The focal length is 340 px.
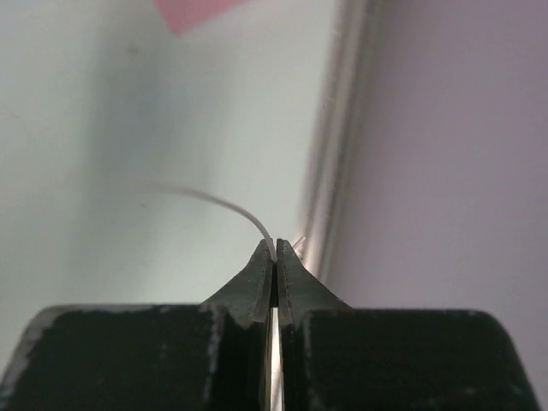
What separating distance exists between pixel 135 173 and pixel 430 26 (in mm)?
302

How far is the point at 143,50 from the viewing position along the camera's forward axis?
0.901ft

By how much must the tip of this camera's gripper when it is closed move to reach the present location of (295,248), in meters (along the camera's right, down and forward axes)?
(0.019, 0.024, 0.187)

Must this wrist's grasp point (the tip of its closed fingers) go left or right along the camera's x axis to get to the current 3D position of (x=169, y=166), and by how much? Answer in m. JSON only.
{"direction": "left", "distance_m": 0.093}

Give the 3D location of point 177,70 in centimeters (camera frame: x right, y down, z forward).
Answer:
(-8.6, -11.7, 28.5)

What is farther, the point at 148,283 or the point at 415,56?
the point at 415,56

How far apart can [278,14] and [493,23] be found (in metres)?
0.182

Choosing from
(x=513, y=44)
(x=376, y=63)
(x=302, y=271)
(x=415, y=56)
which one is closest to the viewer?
(x=302, y=271)

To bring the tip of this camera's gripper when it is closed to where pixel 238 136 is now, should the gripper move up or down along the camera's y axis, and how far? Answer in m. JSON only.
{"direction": "up", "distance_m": 0.082}

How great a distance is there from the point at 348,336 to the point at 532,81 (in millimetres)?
309

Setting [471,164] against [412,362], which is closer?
[412,362]

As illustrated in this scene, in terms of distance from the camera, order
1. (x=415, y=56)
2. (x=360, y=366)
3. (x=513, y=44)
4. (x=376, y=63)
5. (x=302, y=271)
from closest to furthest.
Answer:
(x=360, y=366) < (x=302, y=271) < (x=513, y=44) < (x=415, y=56) < (x=376, y=63)

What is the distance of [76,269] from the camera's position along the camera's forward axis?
0.274 meters

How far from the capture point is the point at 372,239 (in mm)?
344

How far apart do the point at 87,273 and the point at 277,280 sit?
0.242m

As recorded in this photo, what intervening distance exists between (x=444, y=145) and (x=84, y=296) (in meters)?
0.337

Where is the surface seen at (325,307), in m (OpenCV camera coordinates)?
(0.011, 0.023, 0.076)

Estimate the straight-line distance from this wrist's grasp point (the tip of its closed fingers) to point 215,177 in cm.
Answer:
17.0

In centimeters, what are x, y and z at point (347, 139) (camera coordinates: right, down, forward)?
(7.6, -7.5, 36.7)

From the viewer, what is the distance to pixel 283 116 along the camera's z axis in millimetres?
319

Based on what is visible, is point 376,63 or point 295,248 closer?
point 295,248

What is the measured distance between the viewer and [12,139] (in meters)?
0.252

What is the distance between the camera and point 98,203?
0.275m

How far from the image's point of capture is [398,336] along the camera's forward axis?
0.032 meters

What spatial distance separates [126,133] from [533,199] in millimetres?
324

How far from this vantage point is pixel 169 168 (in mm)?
290

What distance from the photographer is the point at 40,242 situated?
0.264m
